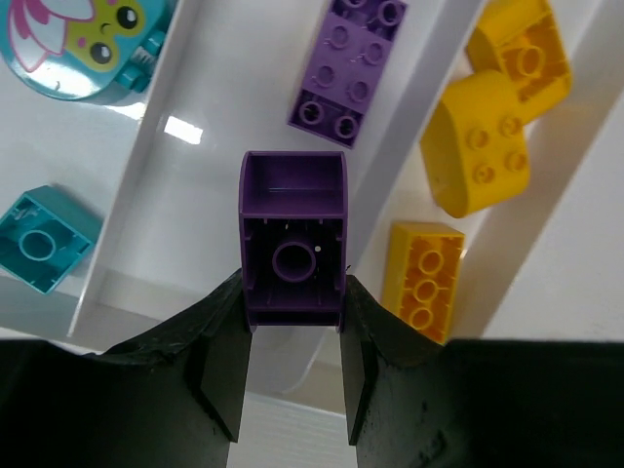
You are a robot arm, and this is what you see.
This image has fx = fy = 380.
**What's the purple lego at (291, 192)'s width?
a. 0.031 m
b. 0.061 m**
a.

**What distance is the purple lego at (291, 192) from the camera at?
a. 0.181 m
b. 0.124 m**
b.

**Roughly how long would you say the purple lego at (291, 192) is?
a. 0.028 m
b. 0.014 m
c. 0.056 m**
c.

